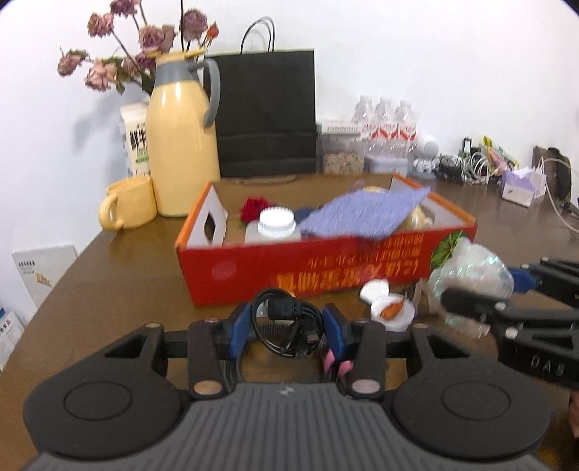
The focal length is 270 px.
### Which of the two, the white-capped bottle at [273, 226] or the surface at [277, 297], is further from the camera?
The white-capped bottle at [273, 226]

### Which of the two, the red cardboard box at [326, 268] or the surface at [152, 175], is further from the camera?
The surface at [152, 175]

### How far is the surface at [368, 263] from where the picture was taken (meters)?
0.260 meters

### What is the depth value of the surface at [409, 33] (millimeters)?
570 millimeters

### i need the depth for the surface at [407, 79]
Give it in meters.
0.644 meters

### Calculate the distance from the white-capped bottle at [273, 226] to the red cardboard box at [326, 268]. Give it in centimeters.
6.9 centimeters

